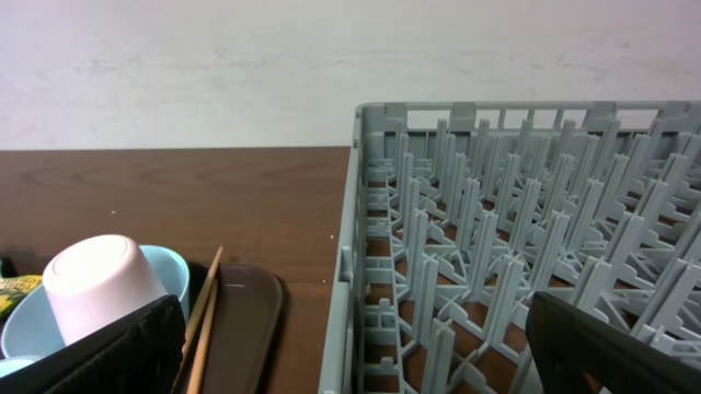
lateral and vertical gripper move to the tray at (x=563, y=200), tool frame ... right by 24 cm; down by 10 cm
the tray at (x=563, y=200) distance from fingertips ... 39 cm
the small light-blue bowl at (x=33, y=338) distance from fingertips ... 29 cm
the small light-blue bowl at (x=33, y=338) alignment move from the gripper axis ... left by 23 cm; down by 13 cm
